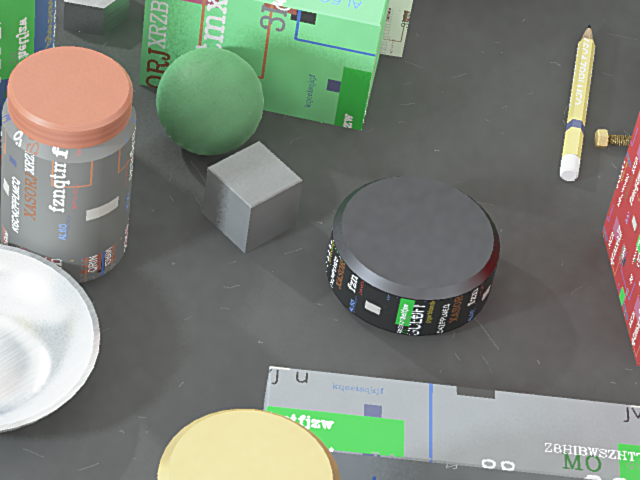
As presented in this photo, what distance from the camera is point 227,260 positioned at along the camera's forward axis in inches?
41.79

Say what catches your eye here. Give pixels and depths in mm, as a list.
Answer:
- ball (209, 101): 1071 mm
- block (252, 196): 1046 mm

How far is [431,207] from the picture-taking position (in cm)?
105.5

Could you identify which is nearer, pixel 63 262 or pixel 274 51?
pixel 63 262

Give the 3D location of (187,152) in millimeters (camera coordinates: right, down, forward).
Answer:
(-71, -47, 1112)

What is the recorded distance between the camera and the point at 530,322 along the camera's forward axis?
1.057 meters

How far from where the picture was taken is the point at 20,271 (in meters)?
1.014

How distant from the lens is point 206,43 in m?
1.113

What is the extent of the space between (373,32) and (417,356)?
0.176 m

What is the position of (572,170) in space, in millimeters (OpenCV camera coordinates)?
(136, -37, 1125)

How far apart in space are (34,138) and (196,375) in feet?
0.459

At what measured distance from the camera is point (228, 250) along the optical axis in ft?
3.499

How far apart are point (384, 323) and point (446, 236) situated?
5.4cm

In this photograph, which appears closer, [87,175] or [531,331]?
[87,175]

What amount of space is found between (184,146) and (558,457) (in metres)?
0.273

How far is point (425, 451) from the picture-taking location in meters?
0.943

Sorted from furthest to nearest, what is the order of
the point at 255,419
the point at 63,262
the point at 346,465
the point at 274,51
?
the point at 274,51
the point at 63,262
the point at 346,465
the point at 255,419

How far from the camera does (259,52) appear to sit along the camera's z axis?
1111 mm
